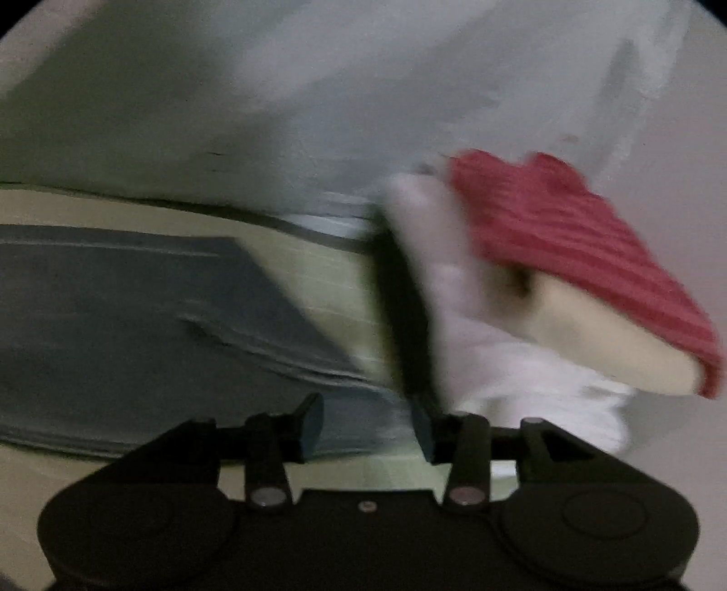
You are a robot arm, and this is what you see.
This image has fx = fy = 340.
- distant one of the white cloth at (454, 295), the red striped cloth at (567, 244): The white cloth.
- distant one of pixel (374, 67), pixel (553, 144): Pixel (553, 144).
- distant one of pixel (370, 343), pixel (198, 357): Pixel (370, 343).
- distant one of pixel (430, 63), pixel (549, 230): Pixel (430, 63).
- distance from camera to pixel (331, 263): 346 mm.
